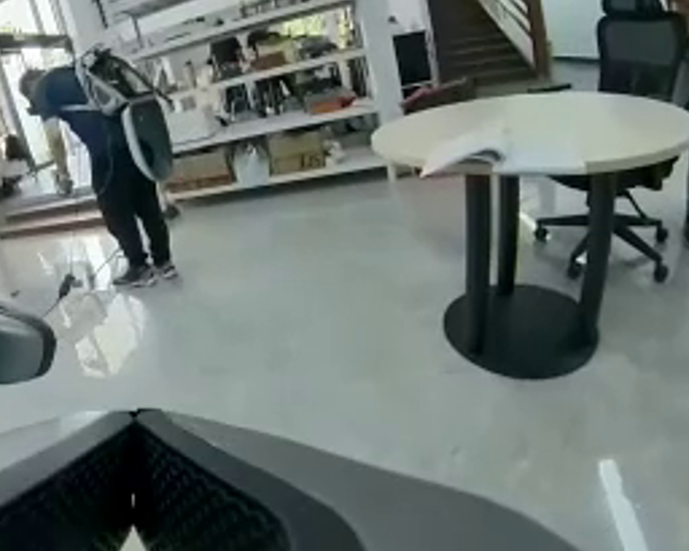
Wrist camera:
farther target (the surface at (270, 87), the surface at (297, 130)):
The surface at (270, 87)
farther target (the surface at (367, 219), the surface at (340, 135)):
The surface at (340, 135)
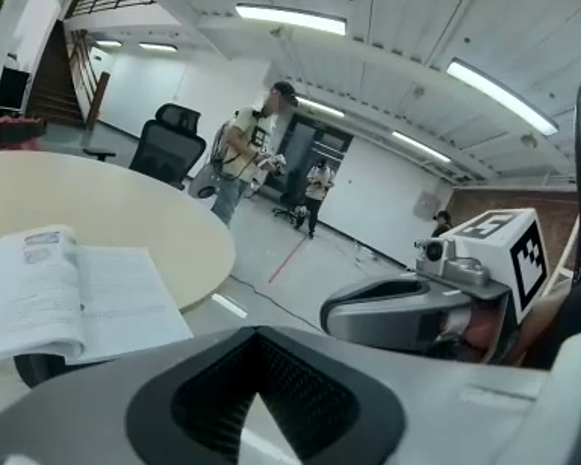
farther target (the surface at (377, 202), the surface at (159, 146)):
The surface at (377, 202)
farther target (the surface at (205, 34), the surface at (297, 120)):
The surface at (297, 120)
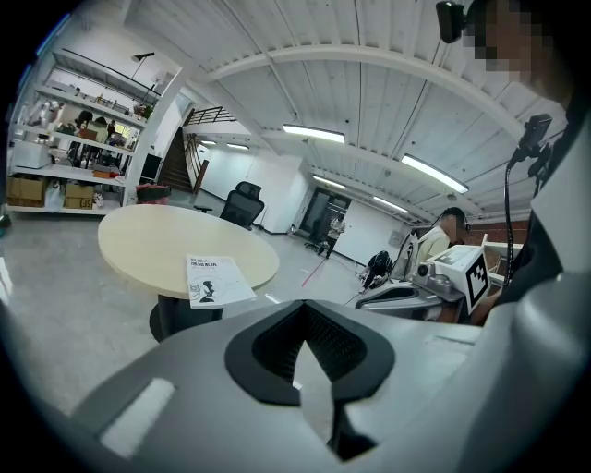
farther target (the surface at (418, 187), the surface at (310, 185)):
The surface at (310, 185)
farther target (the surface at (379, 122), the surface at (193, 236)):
The surface at (379, 122)
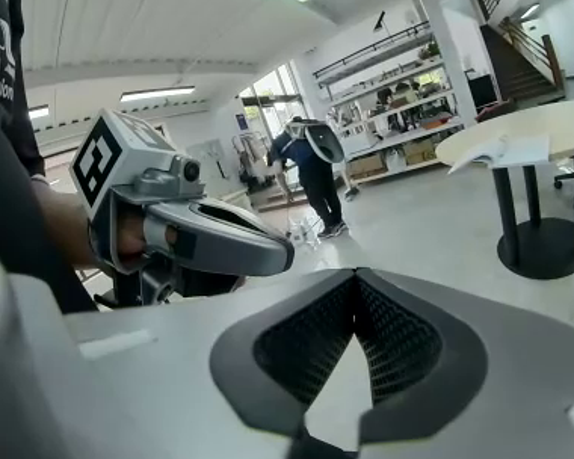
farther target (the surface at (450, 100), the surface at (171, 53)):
The surface at (450, 100)
